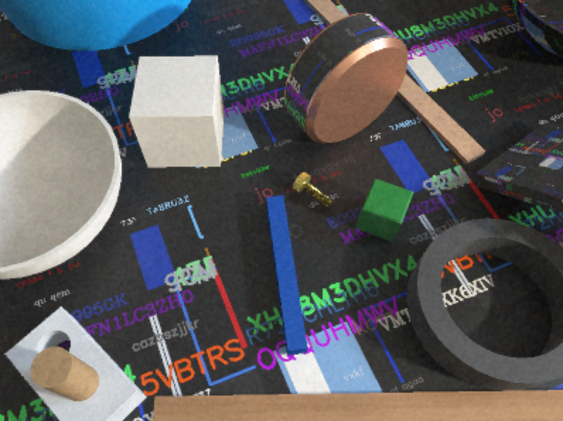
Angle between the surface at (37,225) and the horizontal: 0°
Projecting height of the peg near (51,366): 4.1 centimetres
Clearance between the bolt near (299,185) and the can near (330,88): 2.5 centimetres
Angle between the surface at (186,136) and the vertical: 0°
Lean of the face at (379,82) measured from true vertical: 0°
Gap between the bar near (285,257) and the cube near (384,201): 4.7 centimetres
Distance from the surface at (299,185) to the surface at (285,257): 5.7 centimetres
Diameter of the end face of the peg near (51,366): 2.0 centimetres
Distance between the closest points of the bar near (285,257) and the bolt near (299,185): 1.2 centimetres
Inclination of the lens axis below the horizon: 58°
